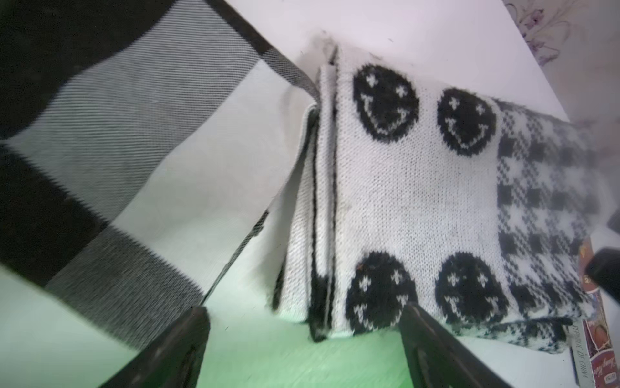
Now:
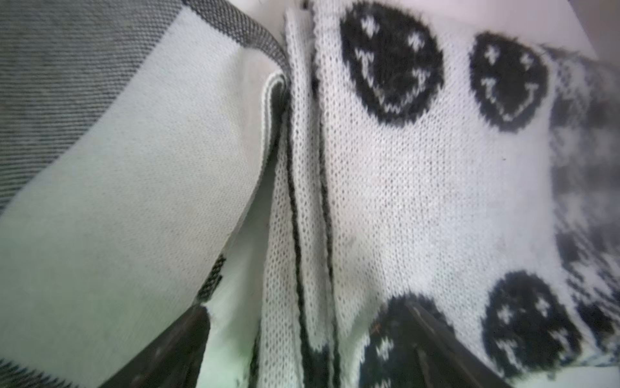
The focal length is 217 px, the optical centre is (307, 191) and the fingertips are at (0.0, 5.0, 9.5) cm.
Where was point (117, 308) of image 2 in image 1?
[209, 227]
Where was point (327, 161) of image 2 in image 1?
[338, 158]
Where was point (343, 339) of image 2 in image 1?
[338, 268]
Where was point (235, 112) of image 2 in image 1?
[283, 124]
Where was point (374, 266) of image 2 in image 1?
[362, 229]
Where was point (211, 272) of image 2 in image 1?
[260, 219]
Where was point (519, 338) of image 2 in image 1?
[461, 296]
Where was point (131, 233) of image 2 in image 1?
[220, 185]
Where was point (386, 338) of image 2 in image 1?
[366, 276]
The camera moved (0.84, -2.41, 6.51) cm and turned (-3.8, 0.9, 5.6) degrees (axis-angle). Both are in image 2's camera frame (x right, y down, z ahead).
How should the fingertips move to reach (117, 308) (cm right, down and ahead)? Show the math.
In image 1: (209, 227)
Lens distortion: small
Without the rotation = (209, 227) rotated by (3.8, -0.9, -5.6) degrees = (209, 222)
Parallax in x = 209 - 117 = 92 px
Pixels from centre = 209 - 307 = -98 px
Depth = (focal length · move right - pixels from centre · move ahead) / parallax = (217 · 0.84 - (-98) · 6.51) / 92 = (182.28 - (-637.98)) / 92 = 820.26 / 92 = 8.9 cm
Right of the camera ≈ -7.8 cm
Down from the camera ≈ 4.5 cm
Offset = (right, down, depth) - fingertips = (-7.8, 4.5, 8.9) - (0.0, 5.0, 9.5) = (-7.8, -0.5, -0.6) cm
Would closing now pinch that exact spot? no
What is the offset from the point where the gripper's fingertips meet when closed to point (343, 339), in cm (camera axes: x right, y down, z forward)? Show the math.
In image 1: (338, 268)
Lens distortion: small
Without the rotation = (338, 268) rotated by (3.8, -0.9, -5.6) degrees = (340, 249)
Parallax in y = 249 - 339 = -90 px
Pixels from centre = 249 - 191 = 58 px
Depth = (focal length · move down - pixels from centre · move ahead) / parallax = (217 · (-2.41) - 58 · 6.51) / (-90) = (-522.97 - 377.58) / (-90) = -900.55 / (-90) = 10.0 cm
Right of the camera ≈ 1.7 cm
Down from the camera ≈ 6.4 cm
Offset = (right, down, depth) - fingertips = (1.7, 6.4, 10.0) - (0.0, 5.0, 9.5) = (1.7, 1.4, 0.5) cm
Would closing now pinch that exact spot? maybe
